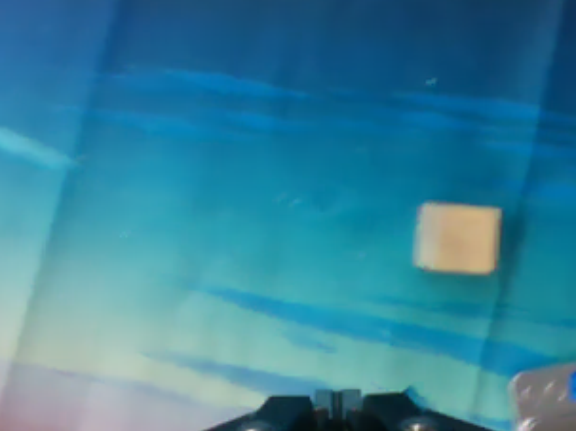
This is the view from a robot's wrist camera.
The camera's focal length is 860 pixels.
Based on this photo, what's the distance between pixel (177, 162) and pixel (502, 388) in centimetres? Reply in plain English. It's about 20.3 centimetres.
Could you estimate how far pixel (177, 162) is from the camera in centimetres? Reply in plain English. Looks like 41.6 centimetres.
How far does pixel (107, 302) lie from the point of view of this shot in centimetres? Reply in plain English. Estimated at 41.7 centimetres.
